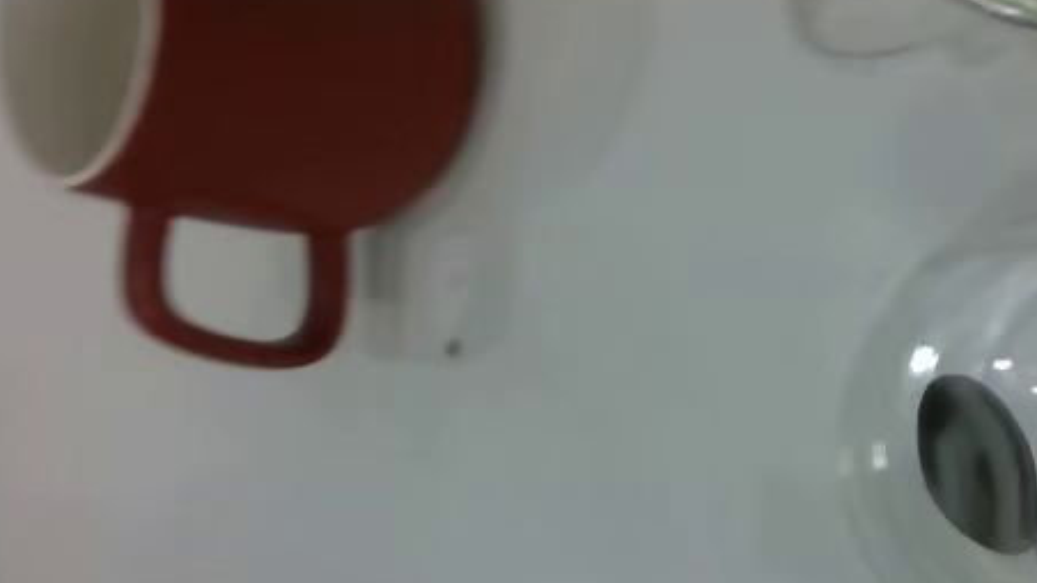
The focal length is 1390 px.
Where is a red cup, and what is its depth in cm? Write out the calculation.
Pixel: (253, 60)
Opposite edges: (14, 131), (466, 131)
Apparent size = 466 - 14 = 452 px
Actual size ~ 10.4 cm
Distance from the camera = focal length * actual size / apparent size = 1390 * 10.4 / 452 = 32.0 cm
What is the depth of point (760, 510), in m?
0.300
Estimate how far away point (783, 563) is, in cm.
29.7
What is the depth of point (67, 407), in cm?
50.1
